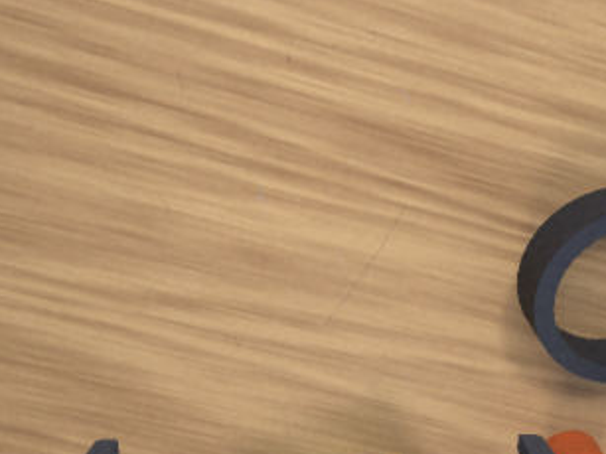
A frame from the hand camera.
- Is it the case that the spot at pixel x=18, y=423 lies farther from the camera than the spot at pixel x=85, y=123? Reply YES or NO.
- YES.
- How far into the scene is the spot at pixel x=81, y=255, counting from the camera?
- Approximately 12.2in.
- What's the depth of the spot at pixel x=299, y=435 in this frame?
- Approximately 14.1in.
- Camera-to-spot at pixel x=439, y=251 range?
- Approximately 12.3in.
